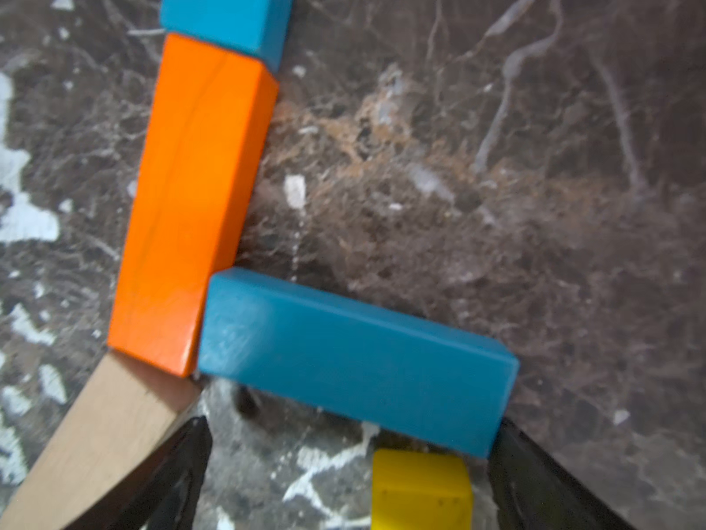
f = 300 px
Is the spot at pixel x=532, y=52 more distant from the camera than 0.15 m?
nope

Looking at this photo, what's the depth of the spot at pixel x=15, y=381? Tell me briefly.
That's 0.115 m.

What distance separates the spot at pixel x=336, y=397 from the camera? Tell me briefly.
About 0.085 m from the camera.

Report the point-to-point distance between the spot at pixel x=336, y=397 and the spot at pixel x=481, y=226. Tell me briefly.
About 0.064 m, straight-line.

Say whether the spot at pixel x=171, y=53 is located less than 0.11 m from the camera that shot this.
yep

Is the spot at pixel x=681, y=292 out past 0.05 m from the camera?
yep

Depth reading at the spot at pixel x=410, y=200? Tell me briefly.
About 0.093 m from the camera.

